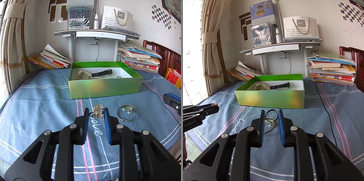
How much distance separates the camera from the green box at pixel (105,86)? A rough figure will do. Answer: It's 0.28m away.
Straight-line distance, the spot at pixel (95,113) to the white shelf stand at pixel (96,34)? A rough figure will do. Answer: It comes to 0.36m.
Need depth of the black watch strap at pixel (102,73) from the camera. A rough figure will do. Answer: About 0.43m.
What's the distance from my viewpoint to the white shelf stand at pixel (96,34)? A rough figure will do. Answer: Approximately 0.33m.
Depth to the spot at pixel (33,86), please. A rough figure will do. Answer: The camera is 0.36m from the spot at pixel (33,86).
